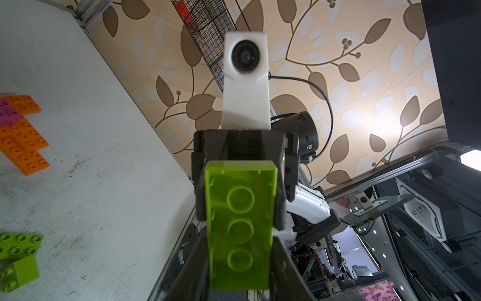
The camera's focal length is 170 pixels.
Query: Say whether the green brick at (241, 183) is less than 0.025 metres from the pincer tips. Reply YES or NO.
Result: NO
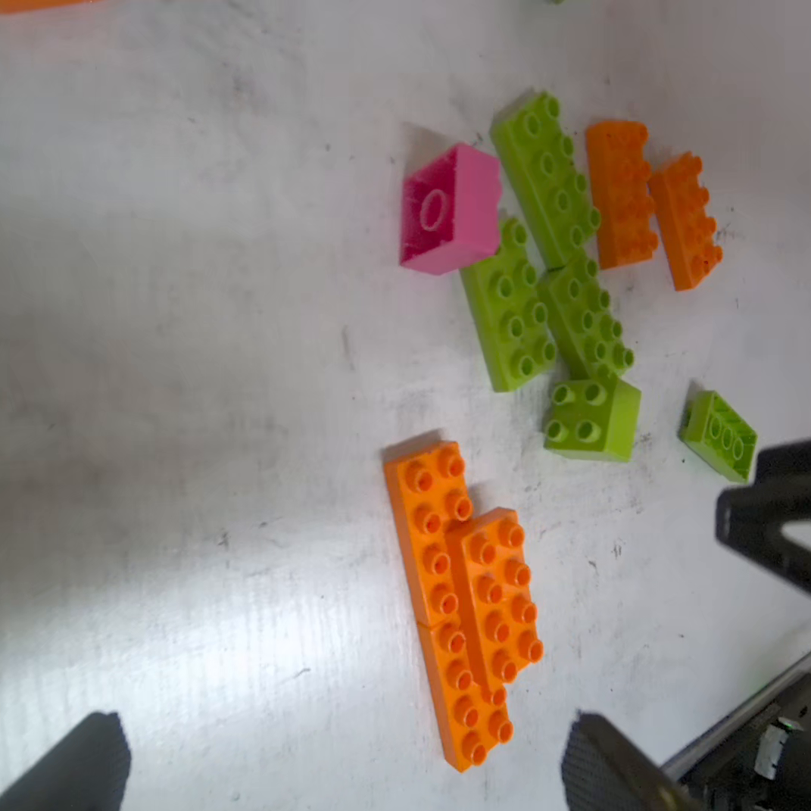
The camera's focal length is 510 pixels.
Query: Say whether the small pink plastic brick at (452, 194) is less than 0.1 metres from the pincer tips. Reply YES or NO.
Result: NO
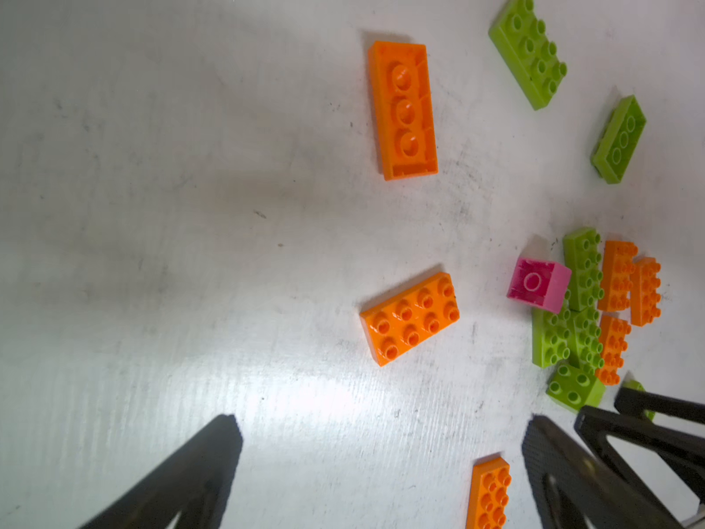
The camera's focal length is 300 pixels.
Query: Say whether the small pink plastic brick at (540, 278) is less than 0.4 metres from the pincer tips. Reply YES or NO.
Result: YES
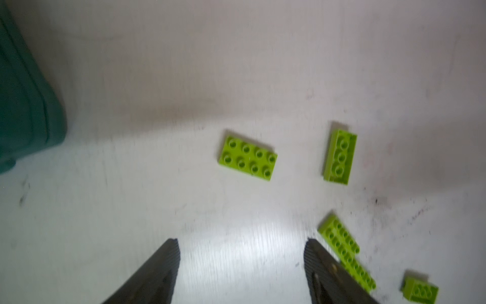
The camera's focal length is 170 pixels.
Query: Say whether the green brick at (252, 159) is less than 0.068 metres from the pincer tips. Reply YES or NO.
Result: NO
